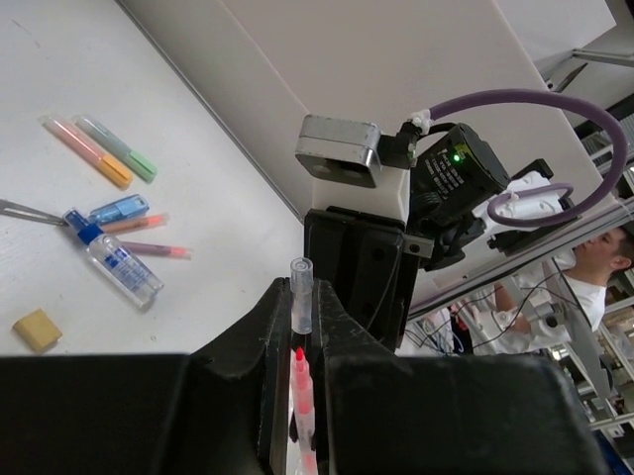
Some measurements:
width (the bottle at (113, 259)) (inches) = 1.5
